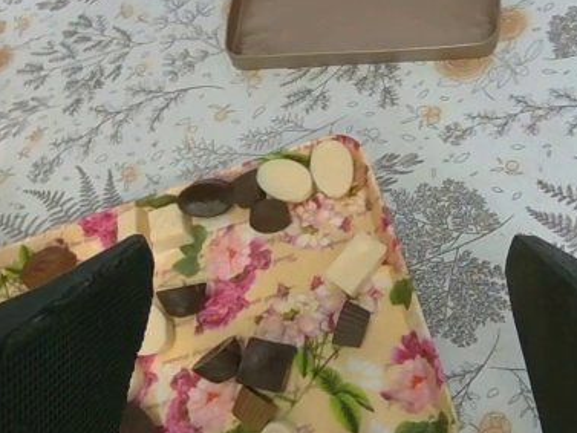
Q: distance from pixel (201, 6) to pixel (276, 306) (m)?
A: I'd say 0.269 meters.
Q: pixel (52, 384) further from lens than pixel (28, 251)
True or false?
A: false
Q: How far is it from pixel (52, 384) over to pixel (398, 221) (m)?
A: The distance is about 0.334 meters.
Q: Say the depth of pixel (279, 68). (Unit: m)
A: Depth: 0.492 meters.
Q: Please report the distance between the lens and pixel (276, 306). (Unit: m)
A: It's roughly 0.410 meters from the lens.
Q: Give me the direct distance from pixel (28, 251) to pixel (279, 68). (Unit: m)
A: Just about 0.219 meters.
Q: Give me the depth of pixel (533, 358). (Unit: m)
A: Looks like 0.131 meters.
Q: Which is the more faraway one, pixel (201, 6) or pixel (398, 221)?
A: It would be pixel (201, 6).
